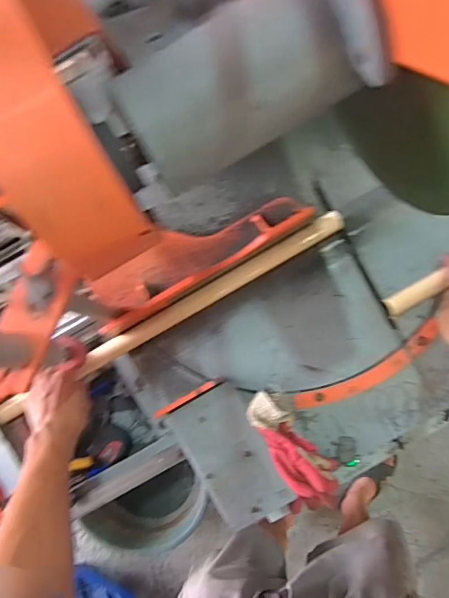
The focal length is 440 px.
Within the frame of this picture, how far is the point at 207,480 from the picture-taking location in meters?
0.62

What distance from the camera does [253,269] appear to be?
664mm

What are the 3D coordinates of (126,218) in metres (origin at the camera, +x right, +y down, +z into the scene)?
(-0.063, -0.049, 0.307)

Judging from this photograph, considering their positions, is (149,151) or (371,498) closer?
(149,151)

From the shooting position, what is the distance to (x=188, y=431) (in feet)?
2.07

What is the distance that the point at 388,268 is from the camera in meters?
0.69

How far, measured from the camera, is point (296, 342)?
65.6cm

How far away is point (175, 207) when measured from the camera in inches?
28.30

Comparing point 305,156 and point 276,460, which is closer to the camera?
point 276,460

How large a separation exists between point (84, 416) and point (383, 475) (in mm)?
1044

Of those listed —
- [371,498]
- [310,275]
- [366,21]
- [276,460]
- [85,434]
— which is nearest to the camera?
[366,21]

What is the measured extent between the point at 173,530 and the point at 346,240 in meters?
0.95

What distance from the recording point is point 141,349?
26.64 inches

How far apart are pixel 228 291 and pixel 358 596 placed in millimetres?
500

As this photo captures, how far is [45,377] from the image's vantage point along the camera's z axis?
1.966 ft

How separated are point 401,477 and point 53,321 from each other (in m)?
1.22

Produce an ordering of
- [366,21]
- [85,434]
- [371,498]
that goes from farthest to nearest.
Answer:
[371,498]
[85,434]
[366,21]

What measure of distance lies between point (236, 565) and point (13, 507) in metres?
0.43

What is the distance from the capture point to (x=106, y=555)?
52.84 inches

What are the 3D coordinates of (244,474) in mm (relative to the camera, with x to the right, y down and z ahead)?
(29, 260, 614)

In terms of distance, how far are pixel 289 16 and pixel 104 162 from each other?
0.505 ft

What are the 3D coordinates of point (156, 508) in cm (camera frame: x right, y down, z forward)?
(-22.5, 68.2, 134.8)

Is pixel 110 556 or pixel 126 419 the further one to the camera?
pixel 110 556
